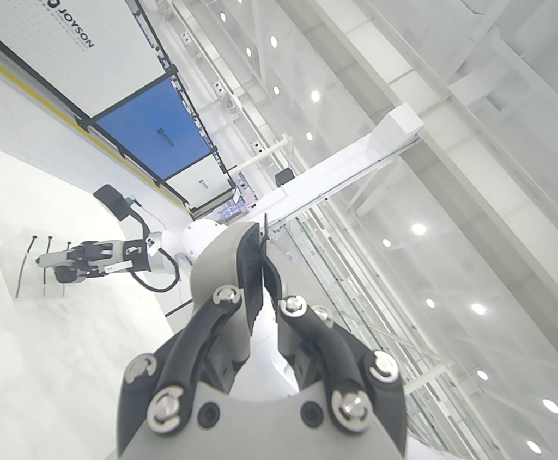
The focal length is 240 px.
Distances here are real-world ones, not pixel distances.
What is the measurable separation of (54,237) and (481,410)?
617.7 centimetres

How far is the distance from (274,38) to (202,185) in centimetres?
347.5

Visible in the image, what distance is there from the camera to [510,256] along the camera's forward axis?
9.645ft

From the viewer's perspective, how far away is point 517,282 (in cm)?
300.6

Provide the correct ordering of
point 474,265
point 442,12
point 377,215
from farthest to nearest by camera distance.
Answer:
point 377,215
point 474,265
point 442,12

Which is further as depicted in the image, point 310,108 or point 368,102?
point 310,108

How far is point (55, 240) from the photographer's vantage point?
425mm

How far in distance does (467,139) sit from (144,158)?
337.3cm

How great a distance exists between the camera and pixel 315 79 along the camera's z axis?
4177 millimetres

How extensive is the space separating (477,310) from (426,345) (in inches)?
53.96

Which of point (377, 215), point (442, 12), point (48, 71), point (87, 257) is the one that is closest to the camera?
point (87, 257)

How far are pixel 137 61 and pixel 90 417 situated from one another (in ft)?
7.218

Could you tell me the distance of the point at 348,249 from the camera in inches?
204.05

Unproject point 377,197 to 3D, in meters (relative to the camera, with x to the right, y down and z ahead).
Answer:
(1.675, -0.551, 4.319)

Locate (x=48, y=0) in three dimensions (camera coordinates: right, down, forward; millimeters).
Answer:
(-1305, -1293, 1273)

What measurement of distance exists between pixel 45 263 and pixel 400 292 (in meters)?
5.205

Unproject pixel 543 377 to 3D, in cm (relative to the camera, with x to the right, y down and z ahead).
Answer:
(320.9, 180.1, 323.0)

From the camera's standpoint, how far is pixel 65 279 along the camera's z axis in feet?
1.177

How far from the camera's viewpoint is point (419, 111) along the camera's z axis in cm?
287.1

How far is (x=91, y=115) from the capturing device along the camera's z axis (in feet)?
5.930

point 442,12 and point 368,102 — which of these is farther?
point 368,102

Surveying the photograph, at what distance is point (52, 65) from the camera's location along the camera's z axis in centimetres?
147.1

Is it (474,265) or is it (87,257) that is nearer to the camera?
(87,257)
